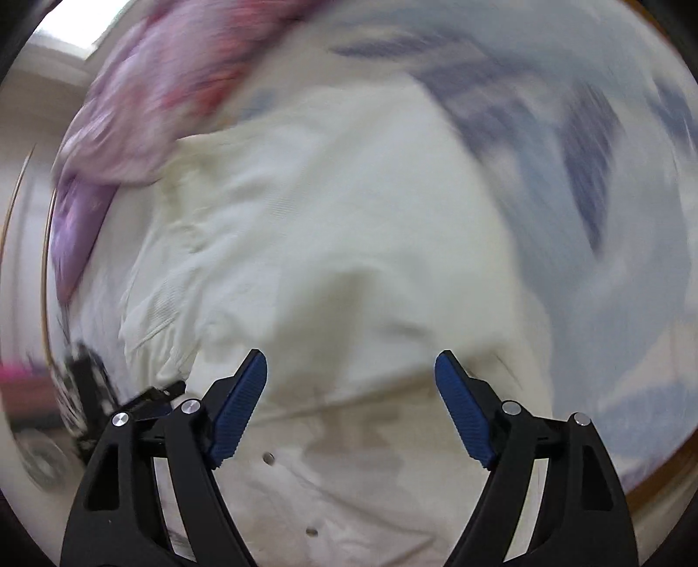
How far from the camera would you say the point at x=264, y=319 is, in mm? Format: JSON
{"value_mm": 241}
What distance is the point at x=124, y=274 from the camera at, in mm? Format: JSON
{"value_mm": 397}
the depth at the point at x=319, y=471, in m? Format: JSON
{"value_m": 0.214}
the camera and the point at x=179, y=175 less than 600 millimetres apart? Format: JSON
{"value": true}
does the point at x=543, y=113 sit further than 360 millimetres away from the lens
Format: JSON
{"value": false}
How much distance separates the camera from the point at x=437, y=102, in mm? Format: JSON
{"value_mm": 194}
